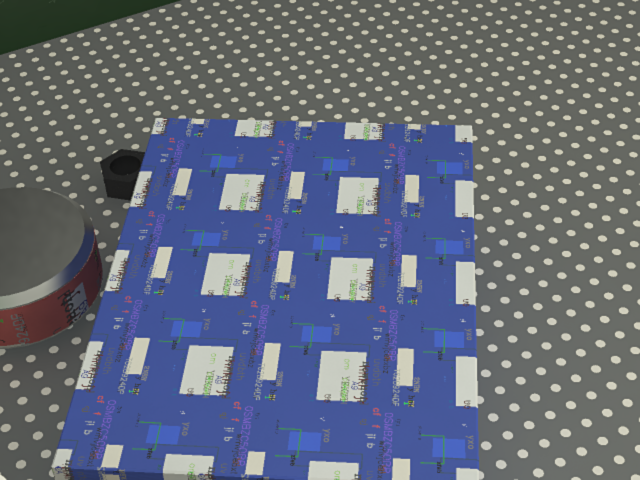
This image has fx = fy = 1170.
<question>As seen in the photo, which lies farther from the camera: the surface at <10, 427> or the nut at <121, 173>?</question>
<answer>Given the surface at <10, 427> and the nut at <121, 173>, the farther one from the lens is the nut at <121, 173>.</answer>
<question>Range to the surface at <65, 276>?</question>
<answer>The surface at <65, 276> has a depth from the camera of 545 mm.</answer>
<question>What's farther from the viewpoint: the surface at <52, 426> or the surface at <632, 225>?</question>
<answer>Of the two, the surface at <52, 426> and the surface at <632, 225>, the farther is the surface at <632, 225>.</answer>
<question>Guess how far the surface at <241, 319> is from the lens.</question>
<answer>Measured from the camera, the surface at <241, 319> is 480 mm away.</answer>
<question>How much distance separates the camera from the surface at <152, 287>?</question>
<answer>Looking through the camera, the surface at <152, 287> is about 495 mm away.</answer>
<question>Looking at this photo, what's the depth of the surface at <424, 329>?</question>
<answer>The surface at <424, 329> is at a depth of 473 mm.</answer>
